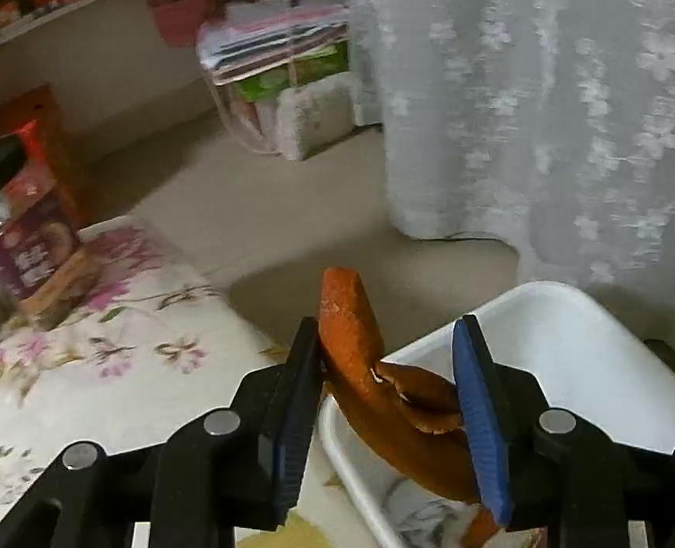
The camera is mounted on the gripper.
**Question:** Quick one: depth of the orange peel at (x=389, y=401)? (Unit: mm) Reply in plain English.
**Answer:** From the viewpoint of this photo, the orange peel at (x=389, y=401) is 106mm away.

**Question:** If you measured straight from the orange peel at (x=389, y=401) to the spot at (x=596, y=164) with a ruler, what would you get? (Unit: mm) Reply in plain English.
**Answer:** A straight line from the orange peel at (x=389, y=401) to the spot at (x=596, y=164) would be 385mm long.

**Question:** Need to know the nearer one: the spot at (x=569, y=213) or the spot at (x=596, y=164). Reply in plain English.
**Answer:** Of the spot at (x=596, y=164) and the spot at (x=569, y=213), the one nearer the lens is the spot at (x=596, y=164).

**Question:** Of the flowered table at (x=7, y=401) and the spot at (x=339, y=185), which has the smaller depth? Reply in plain English.
**Answer:** When the flowered table at (x=7, y=401) and the spot at (x=339, y=185) are compared by distance to the camera, the closer is the flowered table at (x=7, y=401).

**Question:** How far is the spot at (x=261, y=22) from where the picture was taken? (Unit: mm) Reply in plain English.
**Answer:** From the viewpoint of this photo, the spot at (x=261, y=22) is 832mm away.

